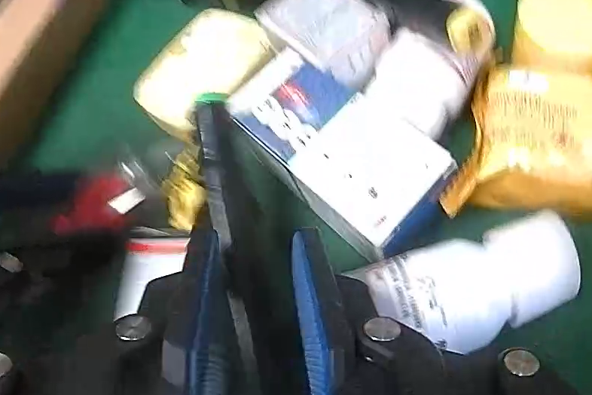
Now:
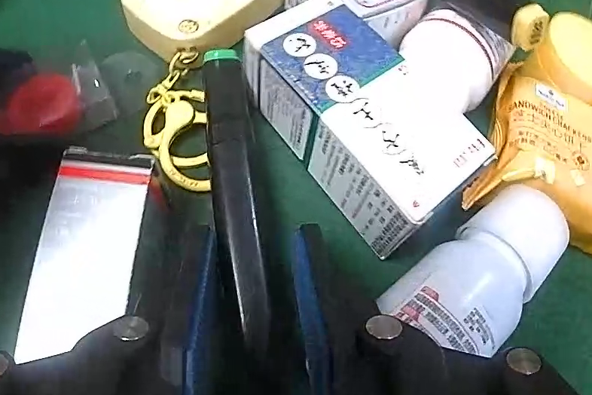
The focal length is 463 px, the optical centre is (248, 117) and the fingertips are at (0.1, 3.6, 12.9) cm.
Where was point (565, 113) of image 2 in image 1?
[544, 93]
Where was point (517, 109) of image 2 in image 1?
[490, 105]
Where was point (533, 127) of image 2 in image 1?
[505, 120]
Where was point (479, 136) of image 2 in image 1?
[438, 150]
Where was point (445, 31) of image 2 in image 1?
[407, 54]
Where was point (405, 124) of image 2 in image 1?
[363, 157]
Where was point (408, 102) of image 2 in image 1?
[366, 136]
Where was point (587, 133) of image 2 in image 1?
[572, 106]
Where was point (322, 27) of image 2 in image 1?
[286, 88]
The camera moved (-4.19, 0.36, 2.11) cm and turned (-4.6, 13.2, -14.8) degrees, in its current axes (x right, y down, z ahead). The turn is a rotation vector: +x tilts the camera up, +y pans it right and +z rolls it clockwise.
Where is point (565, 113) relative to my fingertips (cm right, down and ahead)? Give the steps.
In image 1: (544, 93)
Lens distortion: too large to triangulate
Depth by eye ≈ 13.3 cm
Right of the camera ≈ 11.0 cm
Down from the camera ≈ -0.1 cm
From the fingertips = (right, down, depth) − fingertips = (11.0, -0.1, 13.3) − (0.1, 3.6, 12.9) = (10.9, -3.7, 0.4) cm
Would closing now pinch that exact spot? no
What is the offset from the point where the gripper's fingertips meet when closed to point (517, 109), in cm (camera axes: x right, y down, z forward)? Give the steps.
In image 1: (490, 105)
Lens distortion: too large to triangulate
Depth by eye ≈ 13.4 cm
Right of the camera ≈ 8.9 cm
Down from the camera ≈ -0.3 cm
From the fingertips = (right, down, depth) − fingertips = (8.9, -0.3, 13.4) − (0.1, 3.6, 12.9) = (8.8, -3.9, 0.5) cm
Would closing now pinch that exact spot? no
